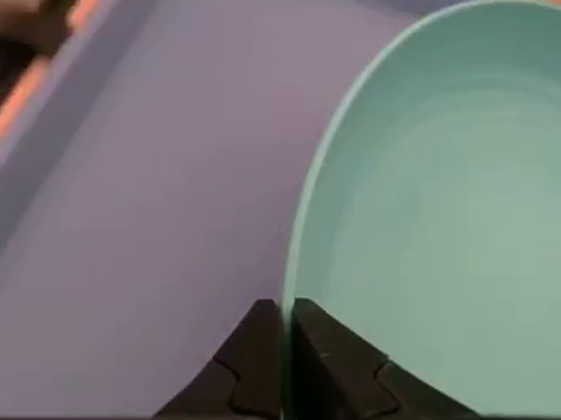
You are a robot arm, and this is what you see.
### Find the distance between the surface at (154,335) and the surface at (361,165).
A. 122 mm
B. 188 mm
A

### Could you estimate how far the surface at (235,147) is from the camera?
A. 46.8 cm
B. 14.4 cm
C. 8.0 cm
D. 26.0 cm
D

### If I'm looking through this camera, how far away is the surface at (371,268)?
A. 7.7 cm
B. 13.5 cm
B

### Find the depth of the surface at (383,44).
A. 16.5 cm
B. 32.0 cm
B

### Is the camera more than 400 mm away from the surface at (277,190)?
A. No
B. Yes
A

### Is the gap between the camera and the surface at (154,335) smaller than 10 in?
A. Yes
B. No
A

